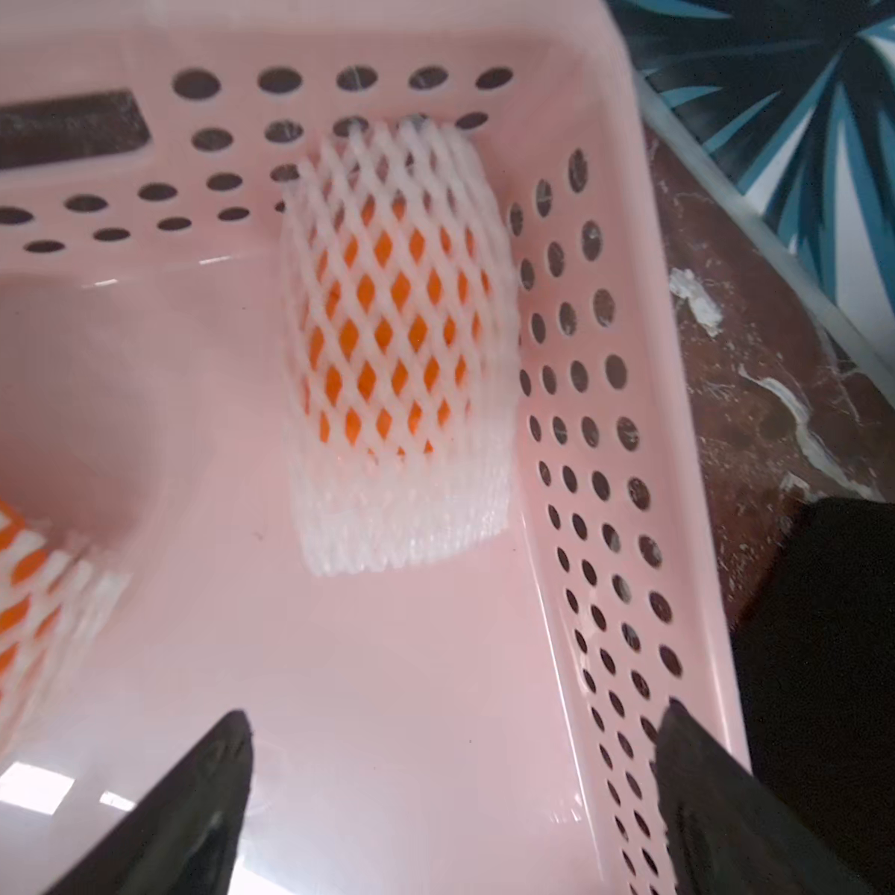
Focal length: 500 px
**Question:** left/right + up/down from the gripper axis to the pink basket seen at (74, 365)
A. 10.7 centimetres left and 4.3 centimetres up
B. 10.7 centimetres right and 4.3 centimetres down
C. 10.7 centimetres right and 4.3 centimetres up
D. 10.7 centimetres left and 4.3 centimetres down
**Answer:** A.

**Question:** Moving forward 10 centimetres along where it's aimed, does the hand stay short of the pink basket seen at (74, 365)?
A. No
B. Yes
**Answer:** A.

